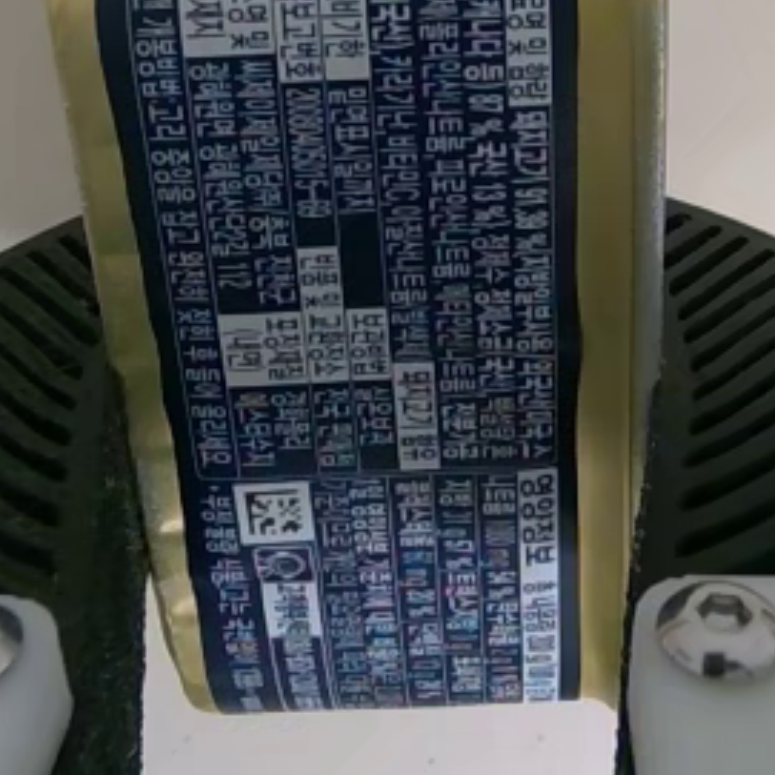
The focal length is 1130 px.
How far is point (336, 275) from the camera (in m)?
0.092
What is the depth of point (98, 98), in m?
0.087
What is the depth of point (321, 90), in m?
0.087
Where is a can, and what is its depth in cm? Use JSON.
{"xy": [361, 58], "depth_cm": 8.7}
